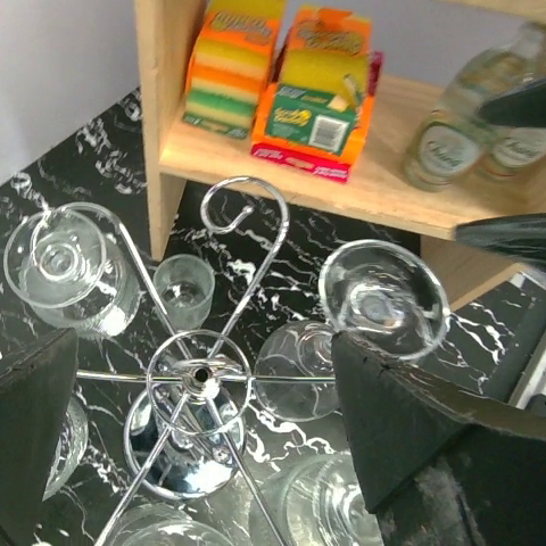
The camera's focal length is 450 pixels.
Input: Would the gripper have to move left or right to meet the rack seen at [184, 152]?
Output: left
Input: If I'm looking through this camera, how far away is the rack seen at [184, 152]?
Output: 43.9 cm
